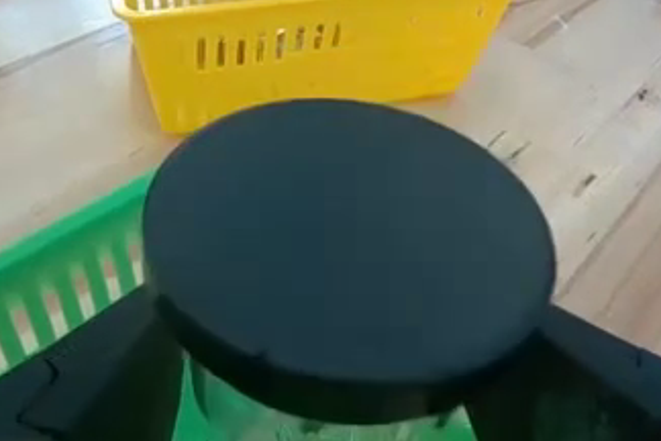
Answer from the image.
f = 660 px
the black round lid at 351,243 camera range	7.4 cm
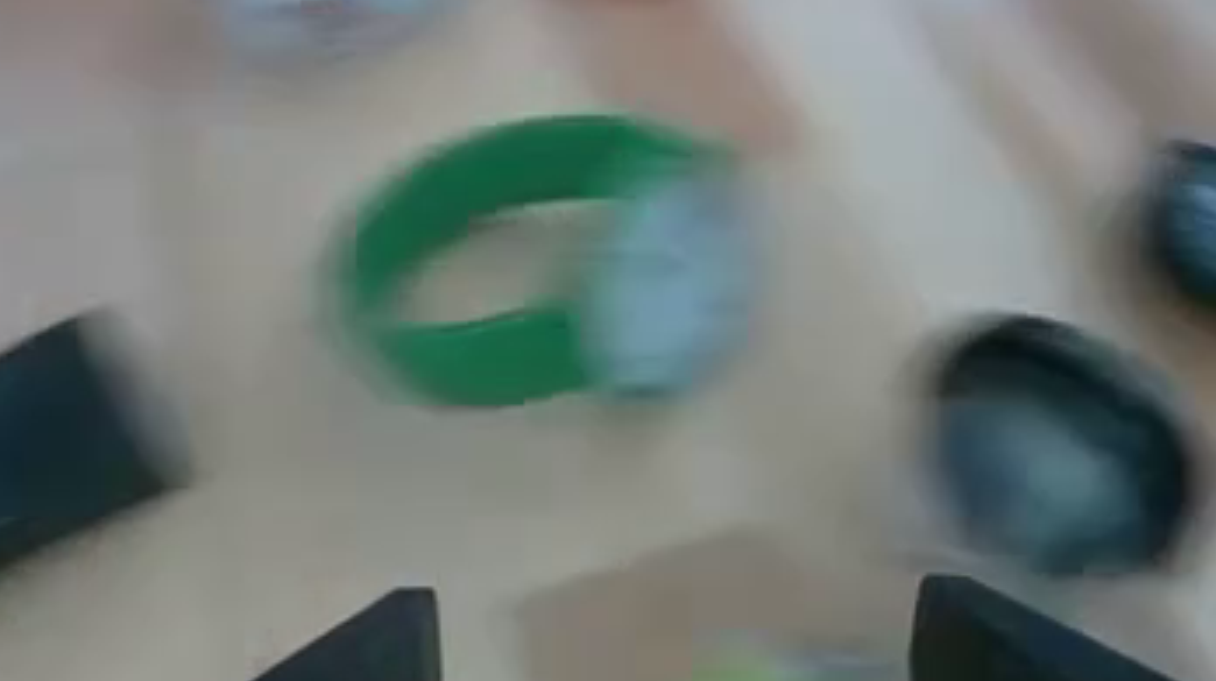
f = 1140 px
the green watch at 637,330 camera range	18.1 cm
